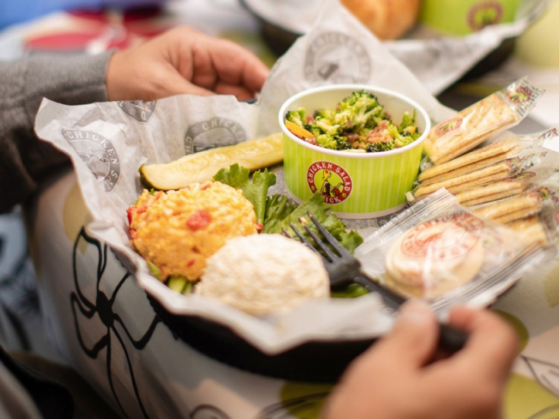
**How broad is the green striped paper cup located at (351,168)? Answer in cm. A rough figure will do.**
Approximately 9 cm.

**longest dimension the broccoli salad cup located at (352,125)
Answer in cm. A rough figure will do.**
Approximately 9 cm.

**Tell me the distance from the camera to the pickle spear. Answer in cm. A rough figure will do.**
Approximately 56 cm.

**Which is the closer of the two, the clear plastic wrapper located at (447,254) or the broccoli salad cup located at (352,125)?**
The clear plastic wrapper.

